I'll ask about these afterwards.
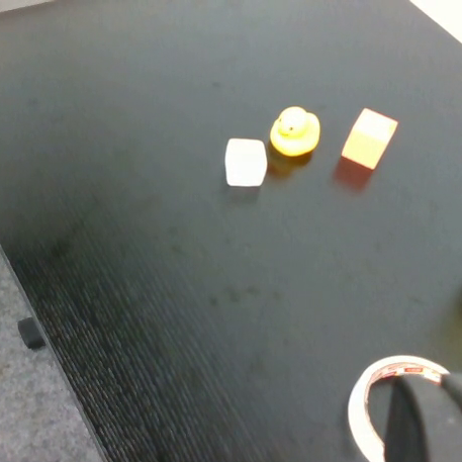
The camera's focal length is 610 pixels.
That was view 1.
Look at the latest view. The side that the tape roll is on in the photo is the right.
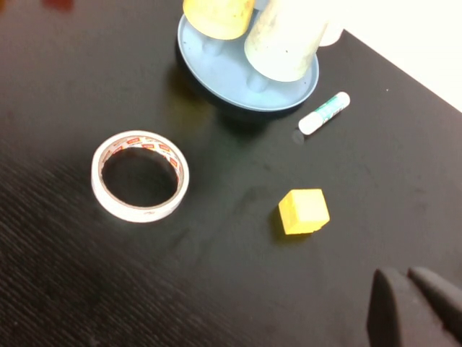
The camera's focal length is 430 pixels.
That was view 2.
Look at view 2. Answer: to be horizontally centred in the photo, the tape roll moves right.
